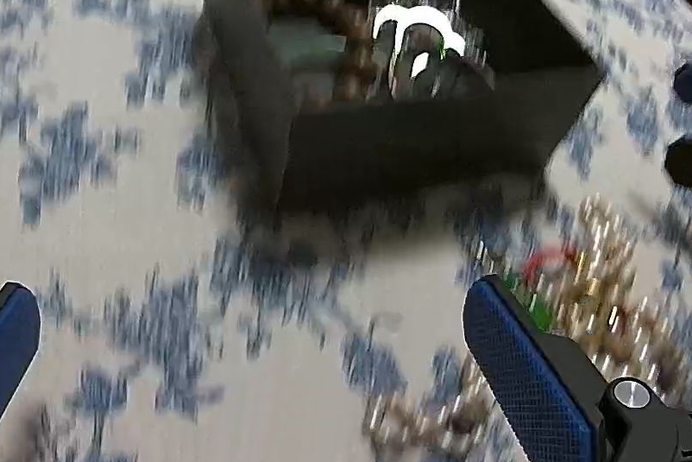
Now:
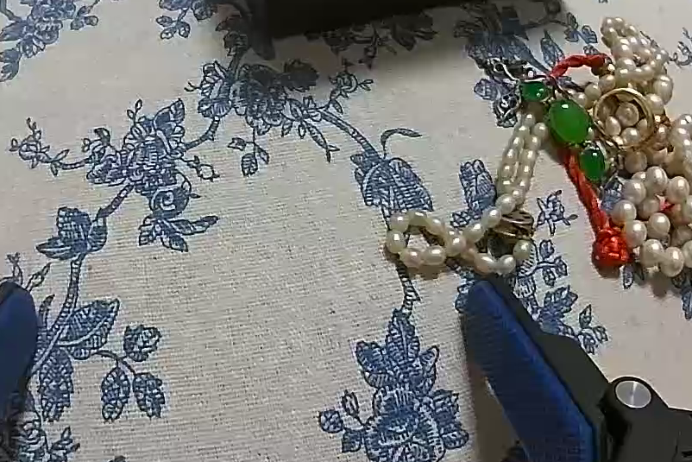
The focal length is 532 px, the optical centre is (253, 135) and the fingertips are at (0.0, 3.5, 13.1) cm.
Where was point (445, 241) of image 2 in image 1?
[413, 423]
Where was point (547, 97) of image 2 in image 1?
[520, 287]
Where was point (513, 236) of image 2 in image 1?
[470, 424]
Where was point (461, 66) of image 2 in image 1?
[446, 252]
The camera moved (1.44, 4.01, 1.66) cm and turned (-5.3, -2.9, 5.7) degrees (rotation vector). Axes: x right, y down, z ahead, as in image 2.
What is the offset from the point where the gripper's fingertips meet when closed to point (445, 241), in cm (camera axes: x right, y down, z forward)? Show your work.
Match in image 1: (413, 423)
Lens distortion: too large to triangulate
Depth by eye: about 12.2 cm
Right of the camera: about 4.7 cm
Down from the camera: about 2.6 cm
Offset = (right, down, depth) - fingertips = (4.7, 2.6, 12.2) - (0.0, 3.5, 13.1) = (4.7, -0.9, -0.9) cm
Would the fingertips close on that exact spot? maybe
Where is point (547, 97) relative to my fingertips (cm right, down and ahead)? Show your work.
Match in image 1: (520, 287)
Lens distortion: too large to triangulate
Depth by eye: about 14.4 cm
Right of the camera: about 9.0 cm
Down from the camera: about -1.2 cm
Offset = (right, down, depth) - fingertips = (9.0, -1.2, 14.4) - (0.0, 3.5, 13.1) = (9.0, -4.7, 1.3) cm
Would the fingertips close on that exact spot? no
